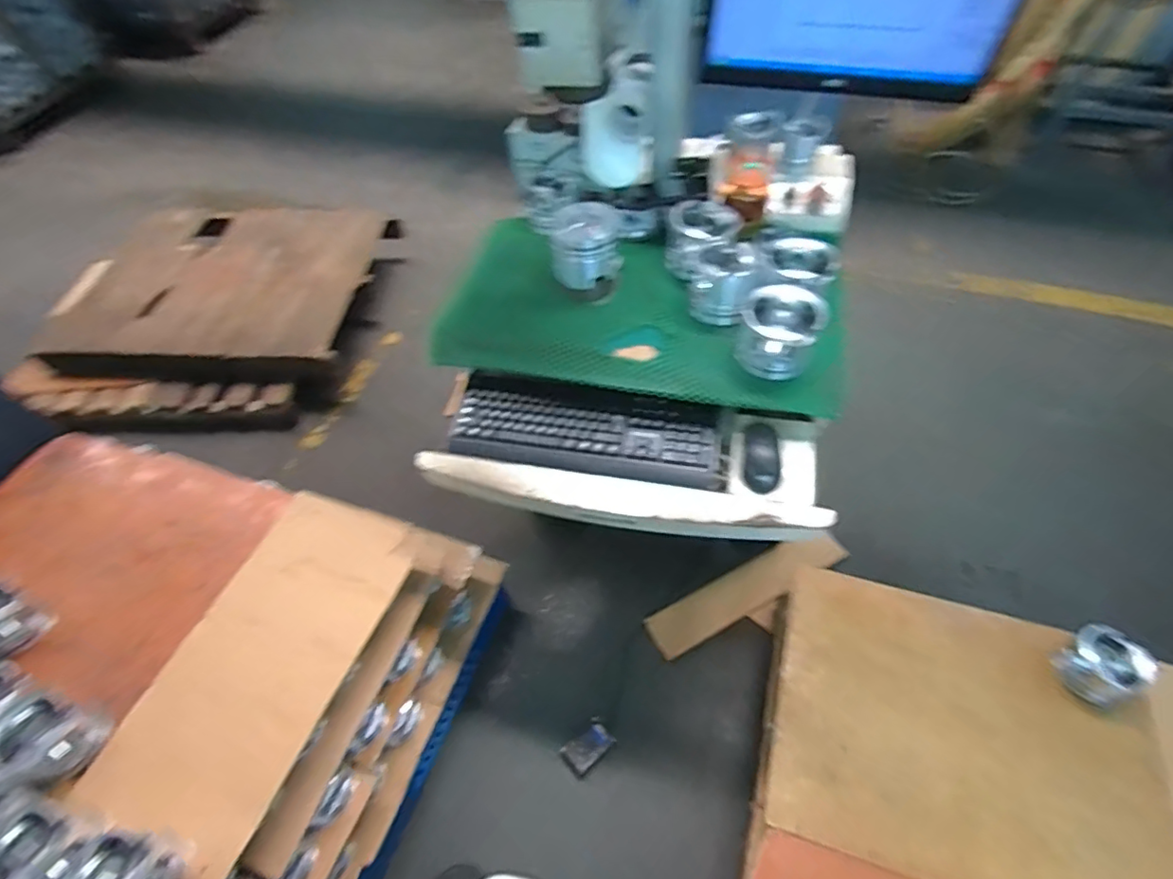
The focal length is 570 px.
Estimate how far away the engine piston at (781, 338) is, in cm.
87.3
